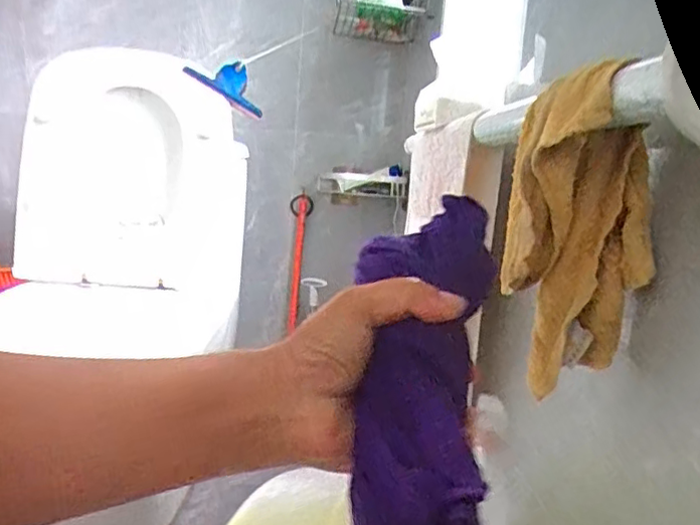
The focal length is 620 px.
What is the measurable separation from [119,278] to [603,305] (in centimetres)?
98.0

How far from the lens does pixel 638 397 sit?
0.43 meters

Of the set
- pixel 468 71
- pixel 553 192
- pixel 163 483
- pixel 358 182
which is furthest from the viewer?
pixel 358 182

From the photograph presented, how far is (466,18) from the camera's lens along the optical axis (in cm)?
102.1

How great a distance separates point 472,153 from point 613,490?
1.086 feet

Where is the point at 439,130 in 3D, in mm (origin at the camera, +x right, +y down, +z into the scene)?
(107, -158, 742)

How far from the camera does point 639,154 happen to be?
1.277 feet

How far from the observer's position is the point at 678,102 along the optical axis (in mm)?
262

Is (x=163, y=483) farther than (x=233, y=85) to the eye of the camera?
No

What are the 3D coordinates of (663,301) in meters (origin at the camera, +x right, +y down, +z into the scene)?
(0.209, 0.026, 0.414)

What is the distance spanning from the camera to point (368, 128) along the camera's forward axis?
160.8 centimetres

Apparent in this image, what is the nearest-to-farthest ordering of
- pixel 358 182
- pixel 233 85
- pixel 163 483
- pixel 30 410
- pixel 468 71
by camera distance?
pixel 30 410
pixel 163 483
pixel 468 71
pixel 233 85
pixel 358 182

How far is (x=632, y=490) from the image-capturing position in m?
0.43

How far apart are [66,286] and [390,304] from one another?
3.486 feet

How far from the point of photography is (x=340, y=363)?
295mm

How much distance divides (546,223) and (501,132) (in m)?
0.21

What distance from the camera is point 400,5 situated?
110.3cm

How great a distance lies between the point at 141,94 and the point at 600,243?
91.9 cm

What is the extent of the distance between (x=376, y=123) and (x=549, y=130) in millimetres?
1263

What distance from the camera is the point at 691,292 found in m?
0.38

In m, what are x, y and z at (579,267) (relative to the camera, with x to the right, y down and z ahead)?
(0.159, 0.003, 0.430)

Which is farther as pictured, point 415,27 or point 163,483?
point 415,27

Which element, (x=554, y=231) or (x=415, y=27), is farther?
(x=415, y=27)
